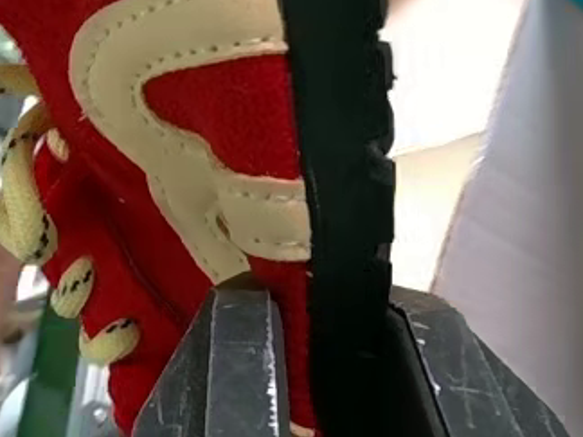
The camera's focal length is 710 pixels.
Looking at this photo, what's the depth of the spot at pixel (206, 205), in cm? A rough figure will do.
around 9 centimetres
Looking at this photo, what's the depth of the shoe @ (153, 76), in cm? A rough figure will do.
around 8 centimetres
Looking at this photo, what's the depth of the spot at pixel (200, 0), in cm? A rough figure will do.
around 7 centimetres
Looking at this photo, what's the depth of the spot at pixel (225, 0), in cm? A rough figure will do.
around 7 centimetres
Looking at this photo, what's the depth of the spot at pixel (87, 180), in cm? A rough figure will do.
around 11 centimetres
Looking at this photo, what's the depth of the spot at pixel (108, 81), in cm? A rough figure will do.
around 8 centimetres
